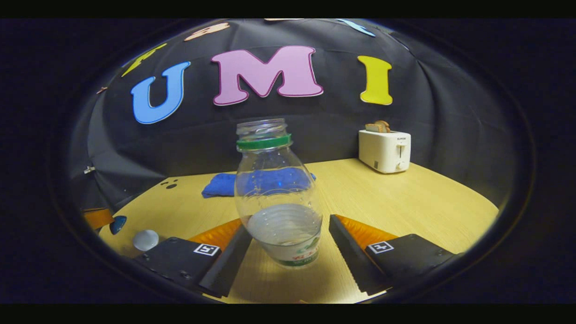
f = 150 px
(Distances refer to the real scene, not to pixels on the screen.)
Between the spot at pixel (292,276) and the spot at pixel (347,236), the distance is 0.12 m.
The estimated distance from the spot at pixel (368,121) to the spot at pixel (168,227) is 0.83 m.
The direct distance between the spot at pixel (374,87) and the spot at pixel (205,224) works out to 0.81 m.
